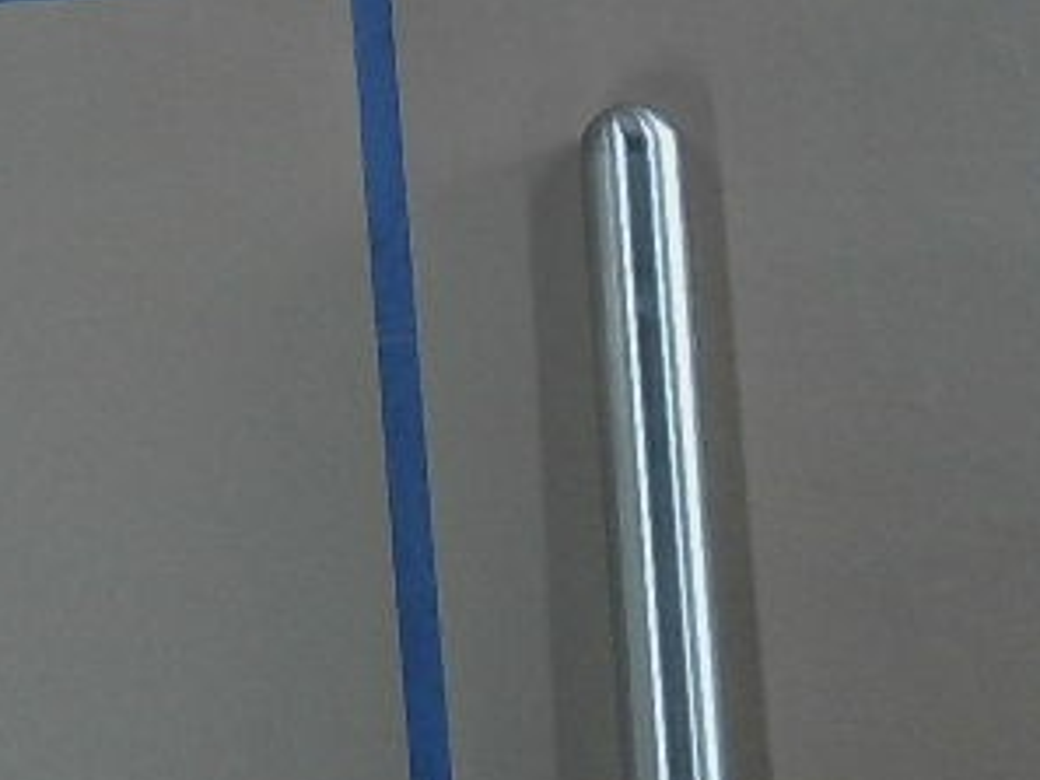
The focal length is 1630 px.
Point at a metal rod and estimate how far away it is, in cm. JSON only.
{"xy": [632, 159], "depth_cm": 37.9}
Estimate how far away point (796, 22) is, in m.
0.398
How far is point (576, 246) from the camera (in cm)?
39.3
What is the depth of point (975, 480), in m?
0.397
